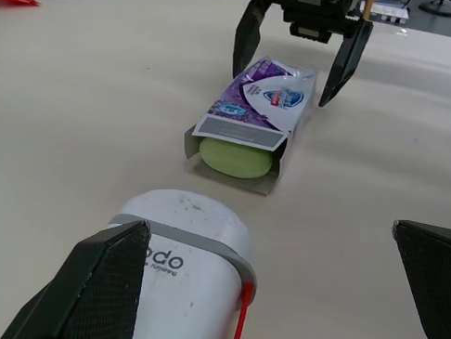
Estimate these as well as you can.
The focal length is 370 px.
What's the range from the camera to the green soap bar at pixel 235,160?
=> 24.8 cm
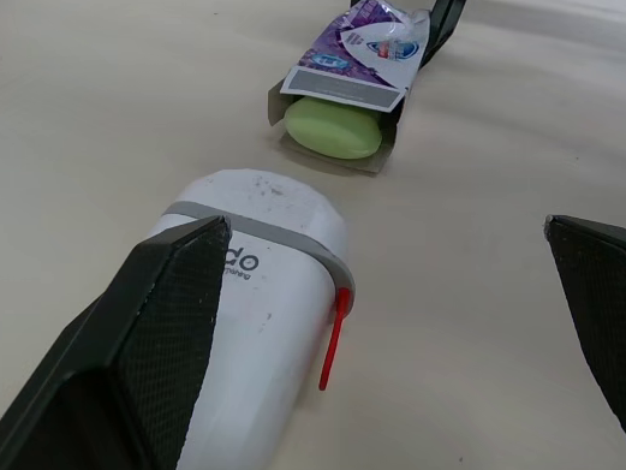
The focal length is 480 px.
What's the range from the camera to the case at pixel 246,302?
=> 13.4 cm
